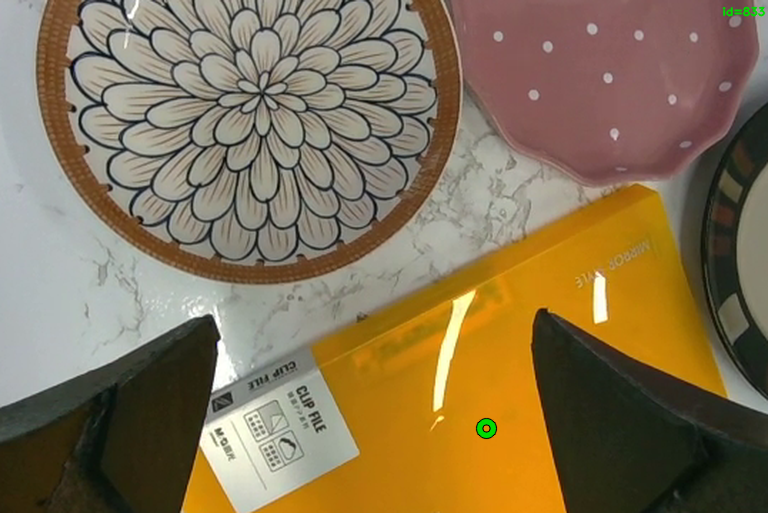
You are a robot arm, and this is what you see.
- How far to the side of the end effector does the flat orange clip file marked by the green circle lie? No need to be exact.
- About 7 cm to the right.
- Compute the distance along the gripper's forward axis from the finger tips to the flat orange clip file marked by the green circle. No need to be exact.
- Approx. 5 cm.
